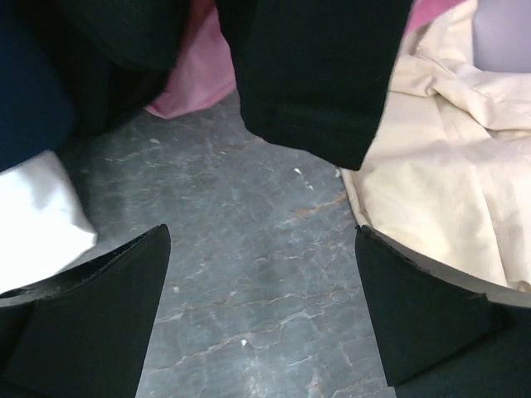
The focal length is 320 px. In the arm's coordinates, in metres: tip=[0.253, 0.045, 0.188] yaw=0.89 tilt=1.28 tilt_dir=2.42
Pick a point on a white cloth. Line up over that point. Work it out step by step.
White cloth: pixel (46, 232)
Going straight down, the gripper lands at: (242, 286)
Error right in the picture ≈ -0.171 m
Error up in the picture ≈ 0.039 m
Picture right, in the arm's axes = (cos(yaw), sin(yaw)) = (cos(0.89), sin(0.89)) = (0.629, 0.777)
Picture up, in the arm's axes = (-sin(yaw), cos(yaw)) = (-0.777, 0.629)
Move = error right × picture right + error up × picture up = -0.171 × (0.629, 0.777) + 0.039 × (-0.777, 0.629) = (-0.138, -0.108) m
New position = tip + move = (0.253, 0.045) + (-0.138, -0.108) = (0.115, -0.063) m
Distance to move = √((-0.138)² + (-0.108)²) = 0.175 m
Lined up to begin with (within 0.02 m)? 0.175 ≥ 0.02, so no
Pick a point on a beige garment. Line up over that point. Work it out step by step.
Beige garment: pixel (441, 182)
Going straight down, the gripper lands at: (242, 286)
Error right in the picture ≈ 0.191 m
Error up in the picture ≈ 0.093 m
Picture right, in the arm's axes = (cos(yaw), sin(yaw)) = (cos(0.89), sin(0.89)) = (0.629, 0.777)
Picture up, in the arm's axes = (-sin(yaw), cos(yaw)) = (-0.777, 0.629)
Move = error right × picture right + error up × picture up = 0.191 × (0.629, 0.777) + 0.093 × (-0.777, 0.629) = (0.048, 0.207) m
New position = tip + move = (0.253, 0.045) + (0.048, 0.207) = (0.301, 0.252) m
Distance to move = √(0.048² + 0.207²) = 0.212 m
Lined up to begin with (within 0.02 m)? 0.212 ≥ 0.02, so no
